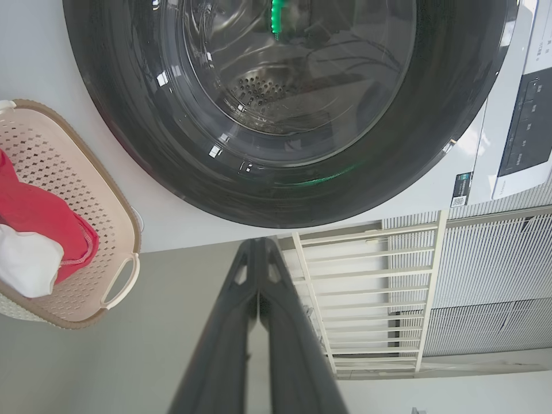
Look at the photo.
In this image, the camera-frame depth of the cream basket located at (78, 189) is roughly 44.0 cm.
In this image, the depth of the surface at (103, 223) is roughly 47.4 cm.
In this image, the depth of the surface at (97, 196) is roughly 45.0 cm.
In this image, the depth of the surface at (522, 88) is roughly 34.8 cm.
